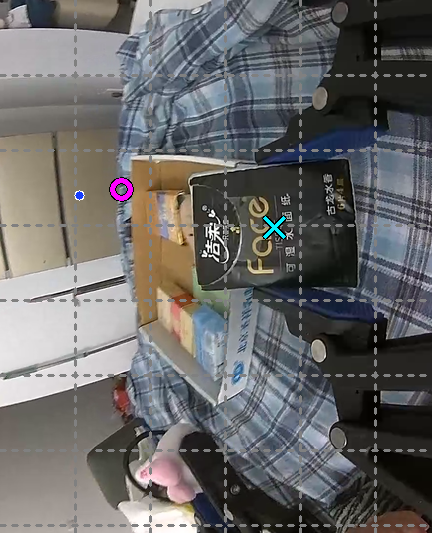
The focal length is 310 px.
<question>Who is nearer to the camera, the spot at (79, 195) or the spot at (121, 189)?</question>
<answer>spot at (121, 189)</answer>
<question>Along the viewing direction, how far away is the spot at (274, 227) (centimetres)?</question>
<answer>10.8</answer>
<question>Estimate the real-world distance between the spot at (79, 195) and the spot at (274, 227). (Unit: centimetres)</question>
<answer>111.4</answer>
